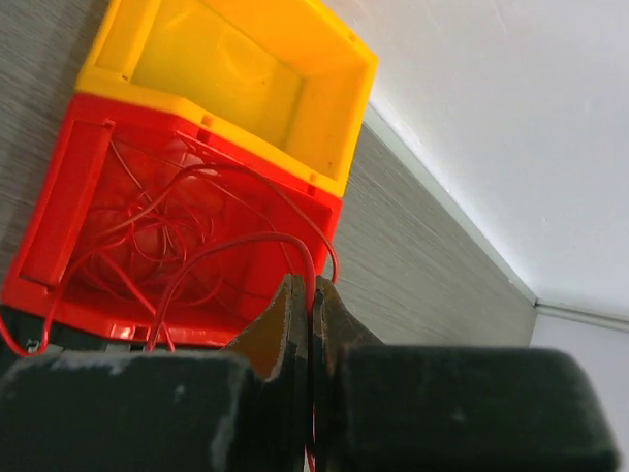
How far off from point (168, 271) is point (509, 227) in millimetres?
538

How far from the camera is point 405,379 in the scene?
33 millimetres

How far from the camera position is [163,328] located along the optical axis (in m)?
0.222

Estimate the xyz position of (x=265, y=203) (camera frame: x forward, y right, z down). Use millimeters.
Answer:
(324, -39, -25)

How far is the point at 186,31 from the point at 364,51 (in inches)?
5.19

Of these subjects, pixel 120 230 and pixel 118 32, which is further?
pixel 120 230

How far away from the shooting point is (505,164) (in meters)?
0.479

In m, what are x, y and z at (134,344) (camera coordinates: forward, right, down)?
(0.213, -0.095, 0.057)

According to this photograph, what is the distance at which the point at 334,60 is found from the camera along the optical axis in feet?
1.059

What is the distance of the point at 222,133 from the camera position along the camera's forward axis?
234 millimetres

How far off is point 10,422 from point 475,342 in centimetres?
74.4

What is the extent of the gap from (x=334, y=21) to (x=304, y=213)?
13.9cm

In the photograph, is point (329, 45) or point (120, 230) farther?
point (329, 45)

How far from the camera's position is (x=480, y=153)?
47.5 cm

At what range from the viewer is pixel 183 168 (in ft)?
0.933

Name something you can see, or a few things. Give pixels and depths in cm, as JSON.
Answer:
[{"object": "red bin", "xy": [68, 223], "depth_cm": 21.5}]

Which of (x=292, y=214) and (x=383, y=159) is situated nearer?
(x=292, y=214)

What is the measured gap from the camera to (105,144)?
0.732 ft
